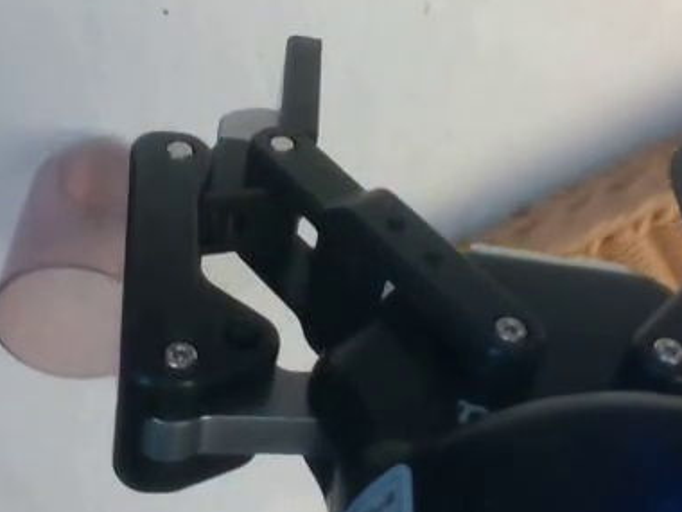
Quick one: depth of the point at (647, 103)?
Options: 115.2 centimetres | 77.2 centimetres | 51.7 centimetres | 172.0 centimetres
51.7 centimetres

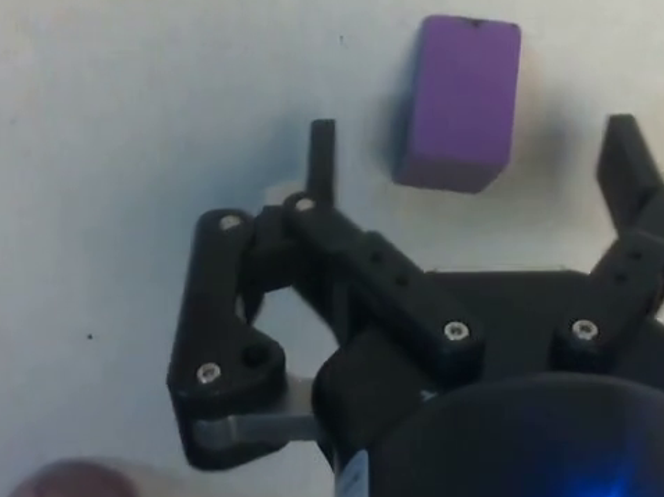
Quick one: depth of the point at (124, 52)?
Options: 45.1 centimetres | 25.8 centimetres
25.8 centimetres

